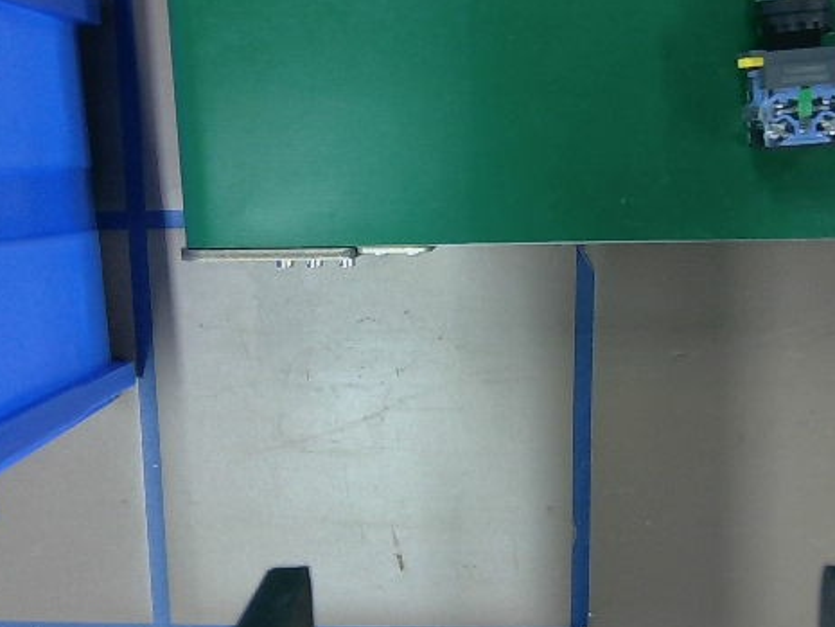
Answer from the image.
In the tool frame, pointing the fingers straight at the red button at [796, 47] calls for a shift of 10.4 centimetres to the right and 13.3 centimetres up.
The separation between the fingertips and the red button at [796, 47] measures 26.1 centimetres.
